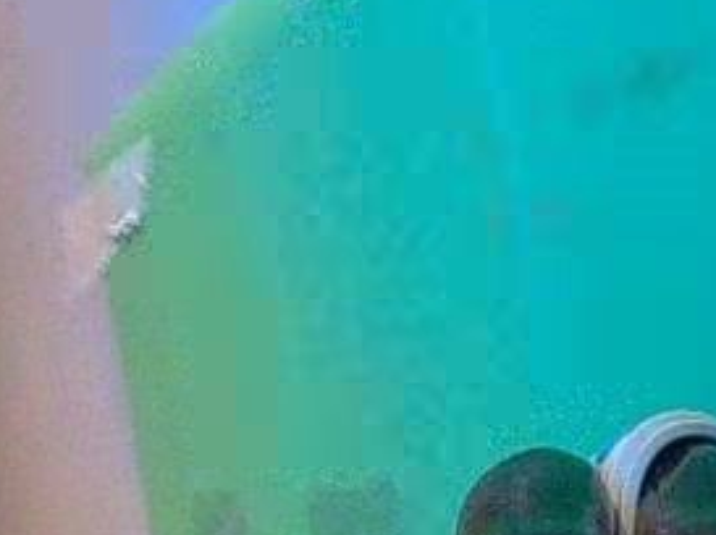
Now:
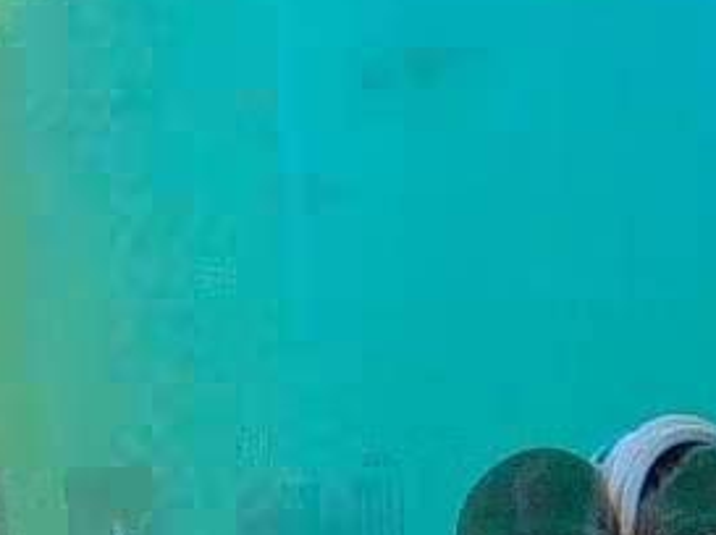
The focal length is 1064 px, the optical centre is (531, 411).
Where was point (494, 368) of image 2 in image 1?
out of view
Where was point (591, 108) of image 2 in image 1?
out of view
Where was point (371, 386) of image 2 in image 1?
[620, 396]
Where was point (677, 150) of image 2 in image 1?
out of view
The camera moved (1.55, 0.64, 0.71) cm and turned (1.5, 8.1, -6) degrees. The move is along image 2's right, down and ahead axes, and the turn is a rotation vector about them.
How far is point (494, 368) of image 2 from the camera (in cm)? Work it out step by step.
In image 1: out of view, so can't triangulate
Depth by eye ≈ 14.8 cm
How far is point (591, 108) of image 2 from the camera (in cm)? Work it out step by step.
In image 1: out of view, so can't triangulate
Depth by eye ≈ 13.1 cm
